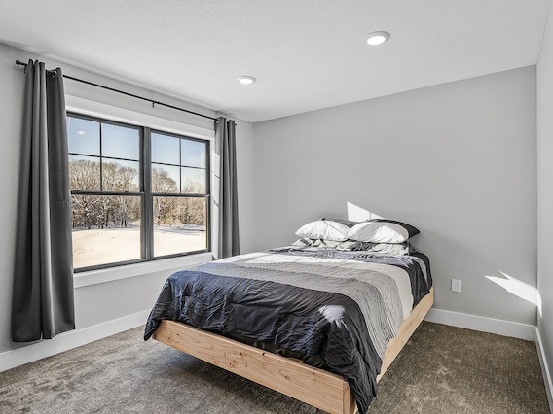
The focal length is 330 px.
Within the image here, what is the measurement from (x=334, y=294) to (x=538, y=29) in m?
2.29

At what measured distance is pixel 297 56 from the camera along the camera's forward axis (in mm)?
2676

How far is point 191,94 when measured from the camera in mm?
3637

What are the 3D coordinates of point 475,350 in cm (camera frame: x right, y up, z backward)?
(159, -115, -261)

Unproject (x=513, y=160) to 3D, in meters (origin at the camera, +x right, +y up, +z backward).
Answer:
(2.09, 0.41, -2.86)

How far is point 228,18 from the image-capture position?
2.15m

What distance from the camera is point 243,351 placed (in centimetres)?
199

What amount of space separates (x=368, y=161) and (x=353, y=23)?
1.75 meters

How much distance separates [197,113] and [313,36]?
80.6 inches

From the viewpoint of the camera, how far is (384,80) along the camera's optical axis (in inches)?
123

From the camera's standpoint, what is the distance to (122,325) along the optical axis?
3200 millimetres

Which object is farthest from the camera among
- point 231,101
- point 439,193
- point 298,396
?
point 231,101

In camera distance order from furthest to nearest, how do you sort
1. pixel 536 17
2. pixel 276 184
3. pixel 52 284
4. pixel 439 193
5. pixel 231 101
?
pixel 276 184, pixel 231 101, pixel 439 193, pixel 52 284, pixel 536 17

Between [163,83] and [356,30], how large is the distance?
6.40ft

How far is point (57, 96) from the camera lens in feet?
8.85

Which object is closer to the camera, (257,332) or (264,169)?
(257,332)

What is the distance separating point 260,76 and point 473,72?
6.36ft

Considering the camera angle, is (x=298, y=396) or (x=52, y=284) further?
(x=52, y=284)

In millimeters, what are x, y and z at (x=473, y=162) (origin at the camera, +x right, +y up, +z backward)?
(1850, 416, -3055)

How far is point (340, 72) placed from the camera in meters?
2.97

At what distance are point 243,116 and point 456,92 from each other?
254 cm

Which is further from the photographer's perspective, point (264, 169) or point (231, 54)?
point (264, 169)

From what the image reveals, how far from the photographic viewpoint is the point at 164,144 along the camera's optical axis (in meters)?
3.77
